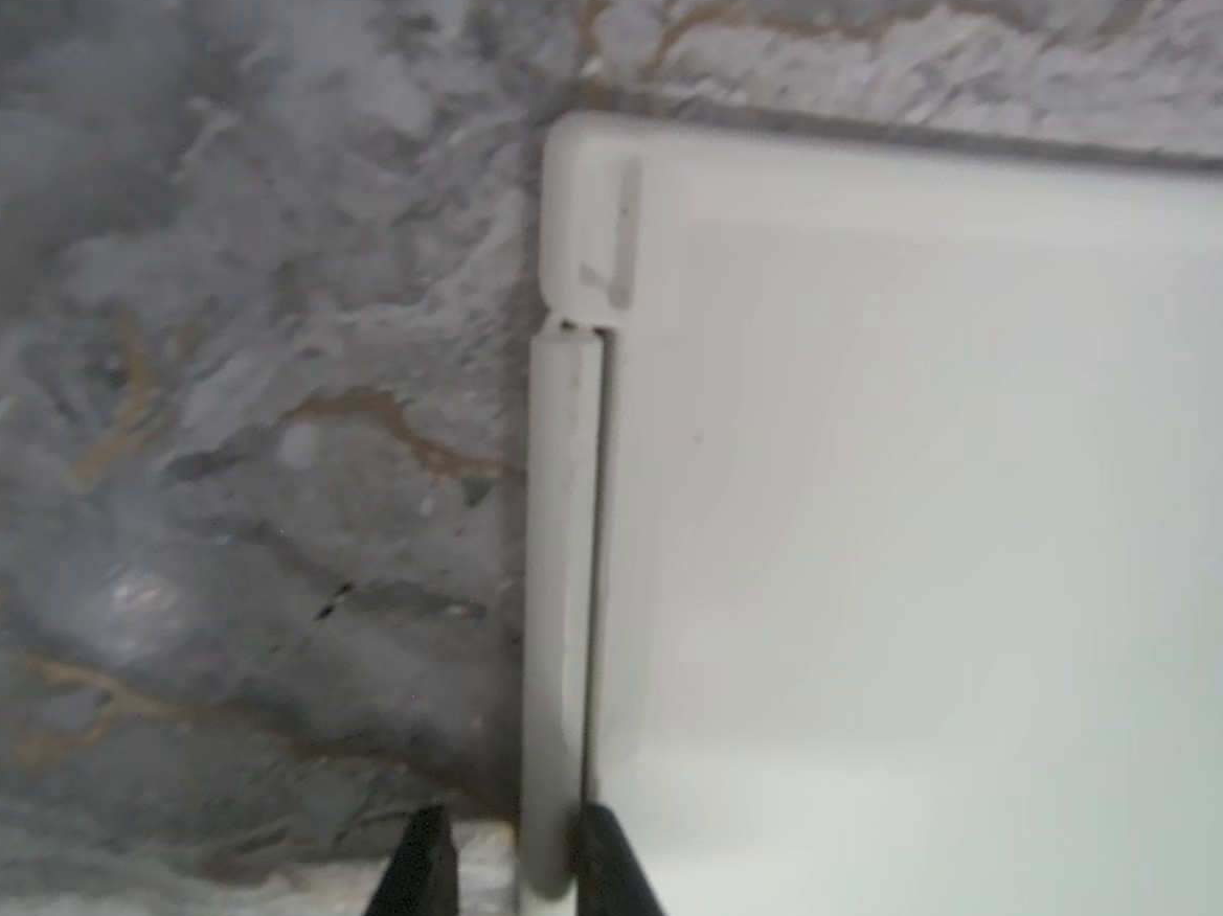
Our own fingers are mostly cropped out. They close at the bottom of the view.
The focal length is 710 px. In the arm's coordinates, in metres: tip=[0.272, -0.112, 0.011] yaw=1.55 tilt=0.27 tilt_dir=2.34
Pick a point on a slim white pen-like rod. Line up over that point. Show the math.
Slim white pen-like rod: at (558, 564)
Where the gripper would land: (513, 833)
Offset right in the picture ≈ 0.006 m
Offset up in the picture ≈ 0.037 m
Picture right, in the arm's axes = (cos(yaw), sin(yaw)) = (cos(1.55), sin(1.55)) = (0.021, 1.000)
Picture up, in the arm's axes = (-sin(yaw), cos(yaw)) = (-1.000, 0.021)
Move = offset right × picture right + offset up × picture up = 0.006 × (0.021, 1.000) + 0.037 × (-1.000, 0.021) = (-0.037, 0.007) m
Target = tip + move = (0.272, -0.112) + (-0.037, 0.007) = (0.235, -0.105) m
Distance to move = √((-0.037)² + 0.007²) = 0.038 m
Already lined up (within 0.02 m)? 0.038 ≥ 0.02, so no
